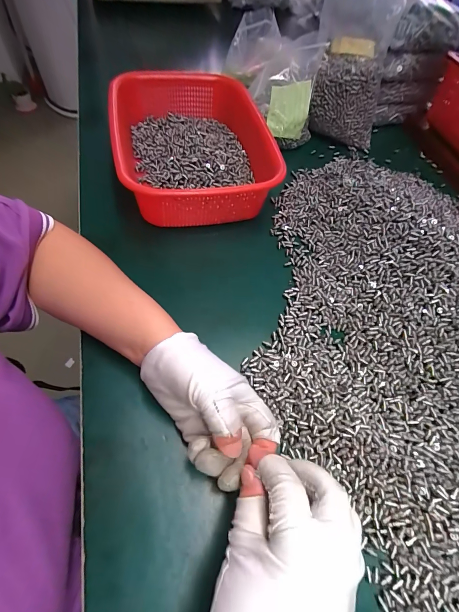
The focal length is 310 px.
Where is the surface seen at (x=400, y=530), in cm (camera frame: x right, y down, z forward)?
(13.7, 17.9, 24.9)

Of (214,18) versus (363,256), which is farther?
(214,18)

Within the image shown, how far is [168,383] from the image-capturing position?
241mm

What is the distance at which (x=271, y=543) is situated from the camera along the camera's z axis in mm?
170

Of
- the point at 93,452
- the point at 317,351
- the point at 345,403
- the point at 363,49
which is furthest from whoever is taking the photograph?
the point at 363,49

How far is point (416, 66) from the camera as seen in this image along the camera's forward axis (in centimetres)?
52.7

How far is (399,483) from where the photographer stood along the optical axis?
0.26 meters

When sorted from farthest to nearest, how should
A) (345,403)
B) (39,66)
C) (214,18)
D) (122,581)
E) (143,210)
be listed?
(39,66), (214,18), (143,210), (345,403), (122,581)

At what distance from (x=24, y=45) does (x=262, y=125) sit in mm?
2005

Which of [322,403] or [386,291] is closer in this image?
[322,403]

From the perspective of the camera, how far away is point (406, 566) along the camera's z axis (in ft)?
0.79

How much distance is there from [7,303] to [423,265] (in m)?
0.43

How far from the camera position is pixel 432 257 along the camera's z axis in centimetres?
35.6

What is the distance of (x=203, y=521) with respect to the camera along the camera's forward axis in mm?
255

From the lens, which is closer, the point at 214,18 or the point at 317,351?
the point at 317,351

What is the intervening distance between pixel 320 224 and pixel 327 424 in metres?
0.27

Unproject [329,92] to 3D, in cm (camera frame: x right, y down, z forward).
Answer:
(15.6, -33.5, 48.9)

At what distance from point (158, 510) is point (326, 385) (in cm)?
18.1

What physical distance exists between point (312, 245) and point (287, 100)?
0.886ft

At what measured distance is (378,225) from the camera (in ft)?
1.32

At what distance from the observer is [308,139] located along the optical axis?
21.79 inches

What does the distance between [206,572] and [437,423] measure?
0.787 feet

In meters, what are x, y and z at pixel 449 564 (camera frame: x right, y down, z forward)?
(0.169, 0.197, 0.238)
